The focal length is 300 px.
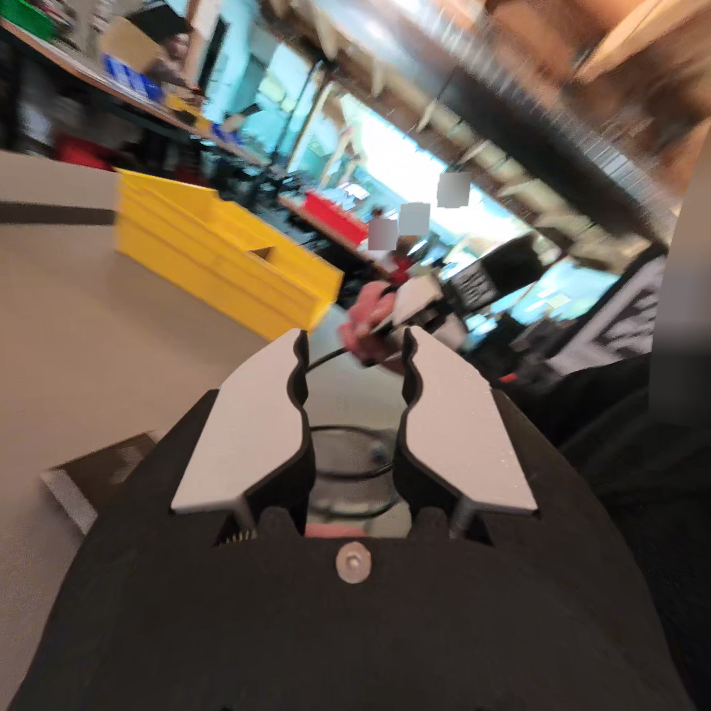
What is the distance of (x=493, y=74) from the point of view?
2973 millimetres

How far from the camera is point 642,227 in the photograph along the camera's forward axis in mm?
3703

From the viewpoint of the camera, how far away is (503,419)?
0.080m

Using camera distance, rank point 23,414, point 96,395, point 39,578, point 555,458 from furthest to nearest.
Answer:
point 96,395, point 23,414, point 39,578, point 555,458

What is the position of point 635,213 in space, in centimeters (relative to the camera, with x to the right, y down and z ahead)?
(337.9, -171.5, 360.3)

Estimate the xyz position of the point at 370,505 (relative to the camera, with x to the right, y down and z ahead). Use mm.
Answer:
(15, 150, 299)

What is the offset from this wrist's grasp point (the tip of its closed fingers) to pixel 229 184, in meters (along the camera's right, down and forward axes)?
(-1.707, -2.308, 3.896)

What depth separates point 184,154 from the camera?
9.456 ft

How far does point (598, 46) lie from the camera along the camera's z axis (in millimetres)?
2780

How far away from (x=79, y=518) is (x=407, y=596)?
208 millimetres

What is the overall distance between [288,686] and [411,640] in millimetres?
17

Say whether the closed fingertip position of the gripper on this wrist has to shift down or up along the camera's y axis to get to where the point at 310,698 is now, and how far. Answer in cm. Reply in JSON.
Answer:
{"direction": "down", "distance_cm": 5.3}

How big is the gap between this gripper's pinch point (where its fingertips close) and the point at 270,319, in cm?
30.7

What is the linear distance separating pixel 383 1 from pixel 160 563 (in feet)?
15.680

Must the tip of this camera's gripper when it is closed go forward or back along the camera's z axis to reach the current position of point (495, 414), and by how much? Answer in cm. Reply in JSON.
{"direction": "back", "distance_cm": 6.1}

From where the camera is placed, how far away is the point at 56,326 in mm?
264

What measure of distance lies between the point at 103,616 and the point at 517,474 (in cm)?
7.9

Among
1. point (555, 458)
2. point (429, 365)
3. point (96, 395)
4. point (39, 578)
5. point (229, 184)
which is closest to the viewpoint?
point (555, 458)

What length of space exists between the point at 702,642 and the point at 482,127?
15.256 feet

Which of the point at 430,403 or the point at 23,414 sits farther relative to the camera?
the point at 23,414

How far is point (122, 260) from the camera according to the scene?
0.399m

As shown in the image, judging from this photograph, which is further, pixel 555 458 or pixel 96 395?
pixel 96 395

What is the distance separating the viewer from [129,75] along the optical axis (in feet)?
6.404

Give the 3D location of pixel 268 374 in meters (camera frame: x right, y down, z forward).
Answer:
(-0.028, 0.006, 0.097)

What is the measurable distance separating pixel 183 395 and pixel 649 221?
204.53 inches

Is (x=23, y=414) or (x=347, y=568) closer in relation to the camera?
(x=347, y=568)

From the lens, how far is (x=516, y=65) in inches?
114.00
